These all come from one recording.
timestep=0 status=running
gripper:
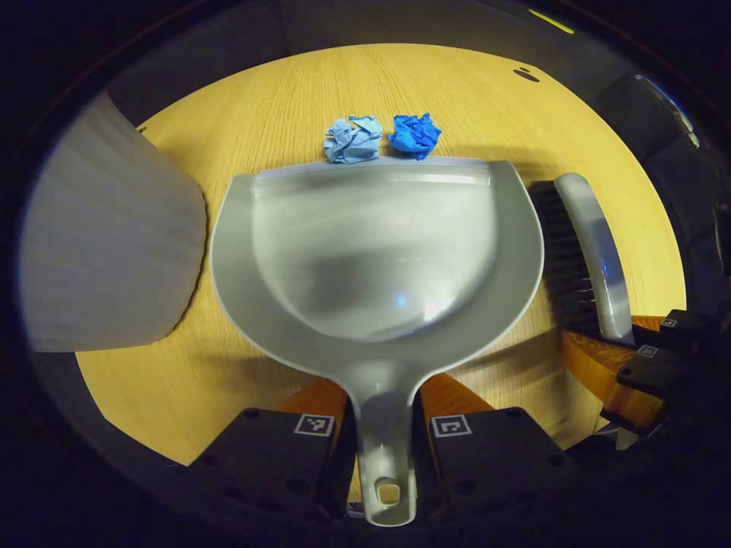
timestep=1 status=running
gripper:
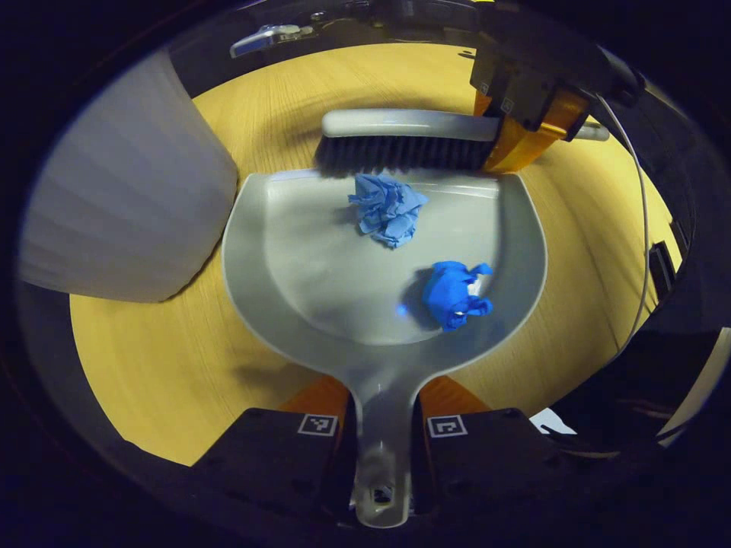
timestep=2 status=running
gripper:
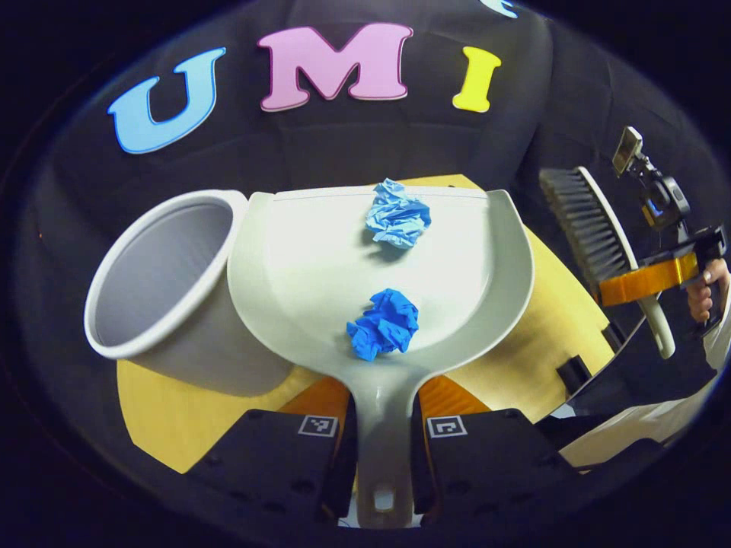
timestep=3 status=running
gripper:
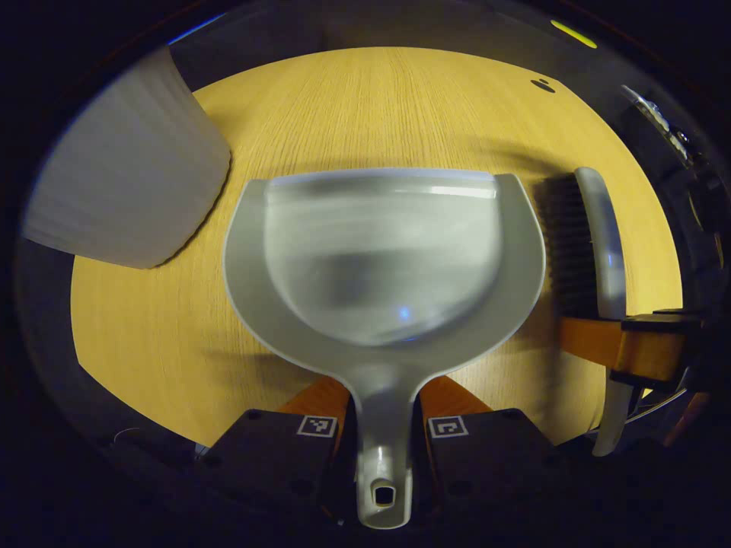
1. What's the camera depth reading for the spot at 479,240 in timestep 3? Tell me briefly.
140 mm or so.
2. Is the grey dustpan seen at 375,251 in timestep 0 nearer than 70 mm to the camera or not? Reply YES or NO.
NO
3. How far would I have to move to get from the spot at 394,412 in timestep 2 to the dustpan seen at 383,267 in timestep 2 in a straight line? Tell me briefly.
I'd say 92 mm.
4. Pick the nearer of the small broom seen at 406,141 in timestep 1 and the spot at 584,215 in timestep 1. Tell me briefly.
The small broom seen at 406,141 in timestep 1, it seems.
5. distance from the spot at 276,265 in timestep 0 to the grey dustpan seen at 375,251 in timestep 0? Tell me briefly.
It's about 64 mm.
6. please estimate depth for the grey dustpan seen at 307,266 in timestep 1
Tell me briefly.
Approximately 148 mm.
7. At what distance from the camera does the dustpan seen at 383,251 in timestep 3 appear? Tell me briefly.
Its depth is about 143 mm.
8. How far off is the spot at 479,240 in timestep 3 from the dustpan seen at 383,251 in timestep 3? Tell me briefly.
About 61 mm apart.
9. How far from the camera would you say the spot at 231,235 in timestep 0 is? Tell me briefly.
About 133 mm from the camera.
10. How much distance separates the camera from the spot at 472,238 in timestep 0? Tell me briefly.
Approximately 145 mm.
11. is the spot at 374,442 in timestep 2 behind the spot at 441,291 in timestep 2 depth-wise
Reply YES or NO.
NO
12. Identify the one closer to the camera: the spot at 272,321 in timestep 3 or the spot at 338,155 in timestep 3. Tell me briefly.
The spot at 272,321 in timestep 3, I think.
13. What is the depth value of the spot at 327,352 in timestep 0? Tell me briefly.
Depth: 122 mm.
